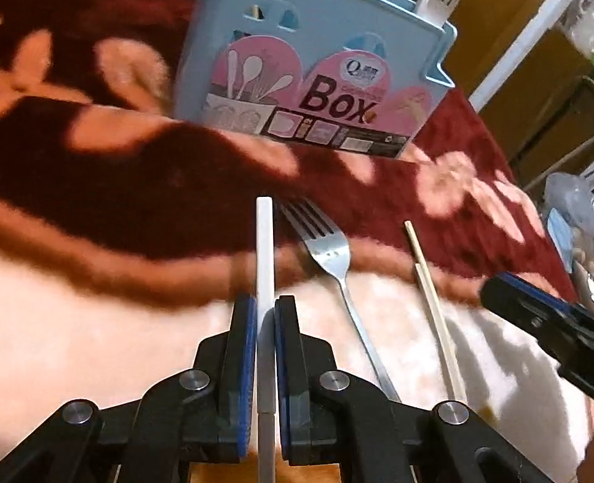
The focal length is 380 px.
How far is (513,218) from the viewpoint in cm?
33.3

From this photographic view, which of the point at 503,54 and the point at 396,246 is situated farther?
the point at 503,54

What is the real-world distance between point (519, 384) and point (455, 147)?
25.9cm

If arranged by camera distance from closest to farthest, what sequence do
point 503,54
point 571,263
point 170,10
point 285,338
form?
point 285,338
point 170,10
point 571,263
point 503,54

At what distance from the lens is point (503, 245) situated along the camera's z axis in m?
0.296

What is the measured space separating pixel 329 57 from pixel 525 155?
61.9cm

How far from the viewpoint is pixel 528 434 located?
20.0 cm

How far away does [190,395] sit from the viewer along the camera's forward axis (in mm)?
75

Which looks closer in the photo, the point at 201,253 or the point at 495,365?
the point at 201,253

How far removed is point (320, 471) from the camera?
14.2 cm

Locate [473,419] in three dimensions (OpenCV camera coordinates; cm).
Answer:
(3.7, 3.8, 6.7)

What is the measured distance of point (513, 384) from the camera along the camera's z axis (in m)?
0.217

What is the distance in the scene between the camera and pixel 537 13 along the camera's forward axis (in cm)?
108.4

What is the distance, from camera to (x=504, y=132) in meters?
1.124

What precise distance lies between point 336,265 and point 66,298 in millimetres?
127

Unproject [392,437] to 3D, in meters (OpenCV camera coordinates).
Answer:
(0.019, 0.038, 0.065)

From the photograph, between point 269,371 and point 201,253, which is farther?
point 201,253

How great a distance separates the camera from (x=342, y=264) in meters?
0.192

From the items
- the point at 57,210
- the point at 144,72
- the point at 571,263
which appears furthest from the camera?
the point at 571,263

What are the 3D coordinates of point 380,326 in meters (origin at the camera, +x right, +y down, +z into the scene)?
(0.044, 0.045, 0.195)

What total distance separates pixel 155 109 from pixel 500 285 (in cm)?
23.7

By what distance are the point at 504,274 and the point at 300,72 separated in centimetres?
16.7

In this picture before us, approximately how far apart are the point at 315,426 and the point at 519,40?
5.489 feet
